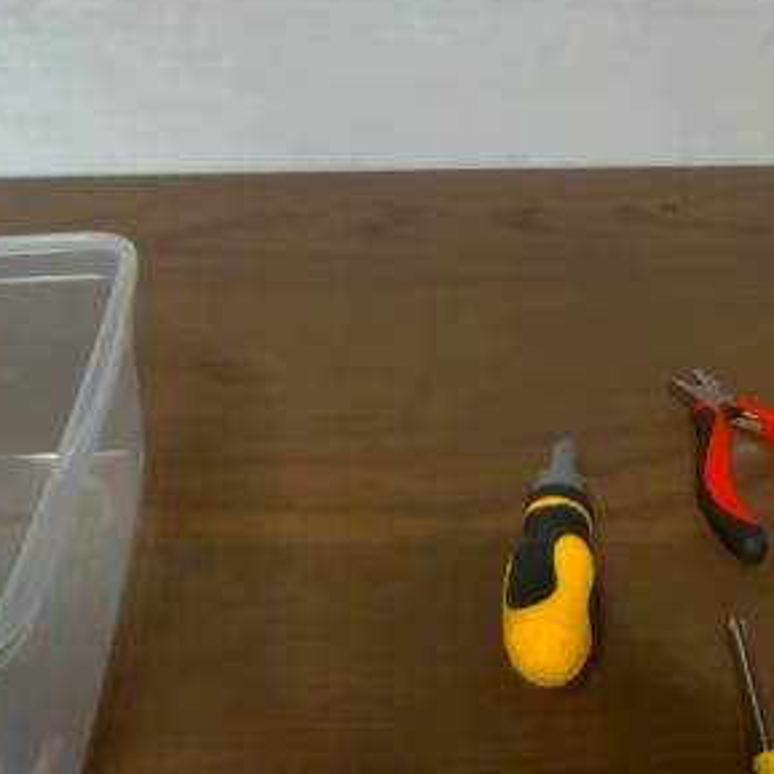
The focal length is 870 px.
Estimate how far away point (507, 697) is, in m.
0.267
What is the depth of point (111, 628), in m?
0.289
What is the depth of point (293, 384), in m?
0.407
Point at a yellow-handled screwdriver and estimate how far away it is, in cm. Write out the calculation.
Pixel: (545, 590)
Edge pixels: (510, 563), (593, 563)
Apparent size = 593 - 510 = 83 px
Physical size ≈ 2.6 cm
Depth = focal length · physical size / apparent size = 870 · 2.6 / 83 = 27.3 cm
